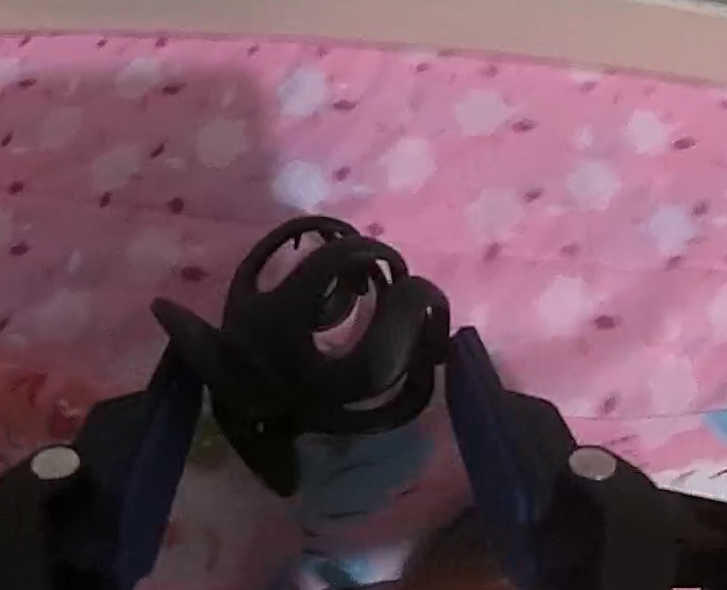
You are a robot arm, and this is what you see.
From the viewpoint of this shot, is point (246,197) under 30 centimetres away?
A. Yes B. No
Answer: A. Yes
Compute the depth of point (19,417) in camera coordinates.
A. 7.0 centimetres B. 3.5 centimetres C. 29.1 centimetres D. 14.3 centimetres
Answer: D. 14.3 centimetres
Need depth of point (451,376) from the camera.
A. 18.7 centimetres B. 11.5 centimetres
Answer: B. 11.5 centimetres
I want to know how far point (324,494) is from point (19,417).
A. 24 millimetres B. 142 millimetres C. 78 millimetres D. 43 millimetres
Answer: C. 78 millimetres
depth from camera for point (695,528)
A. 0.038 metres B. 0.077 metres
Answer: B. 0.077 metres
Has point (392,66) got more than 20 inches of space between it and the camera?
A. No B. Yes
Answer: A. No
